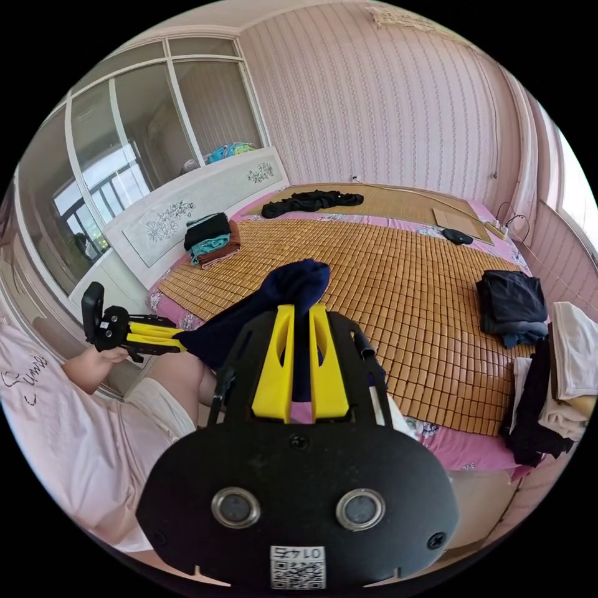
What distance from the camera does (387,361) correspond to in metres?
0.42

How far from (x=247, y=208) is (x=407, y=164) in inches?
66.12

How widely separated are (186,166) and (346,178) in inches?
65.43

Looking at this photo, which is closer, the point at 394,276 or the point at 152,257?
the point at 394,276

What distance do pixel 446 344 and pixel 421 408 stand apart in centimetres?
21.1

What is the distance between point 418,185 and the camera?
1.28 meters

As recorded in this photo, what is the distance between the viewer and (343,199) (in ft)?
3.96

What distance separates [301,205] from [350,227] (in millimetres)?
501

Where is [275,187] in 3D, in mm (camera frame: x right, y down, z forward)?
(-266, -1411, 1829)

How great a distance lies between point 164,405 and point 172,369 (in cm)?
14.5

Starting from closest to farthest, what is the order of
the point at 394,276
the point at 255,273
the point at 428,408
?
the point at 428,408, the point at 394,276, the point at 255,273

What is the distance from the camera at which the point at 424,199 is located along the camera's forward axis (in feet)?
3.65

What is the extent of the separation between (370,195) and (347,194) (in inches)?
9.52

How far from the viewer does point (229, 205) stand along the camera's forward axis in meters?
1.46

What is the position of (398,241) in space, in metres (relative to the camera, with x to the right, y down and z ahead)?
(0.511, -0.322, 0.766)

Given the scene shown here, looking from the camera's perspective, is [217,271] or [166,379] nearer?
[166,379]

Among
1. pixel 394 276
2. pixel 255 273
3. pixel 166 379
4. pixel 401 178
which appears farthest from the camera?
pixel 401 178

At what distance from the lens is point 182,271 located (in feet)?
3.44

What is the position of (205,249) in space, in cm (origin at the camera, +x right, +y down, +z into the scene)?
(-52.4, -31.8, 89.2)

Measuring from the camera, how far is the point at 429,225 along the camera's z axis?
83.0 centimetres

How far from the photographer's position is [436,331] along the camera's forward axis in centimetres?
43.6

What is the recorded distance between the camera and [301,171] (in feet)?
5.95

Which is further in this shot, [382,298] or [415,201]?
[415,201]
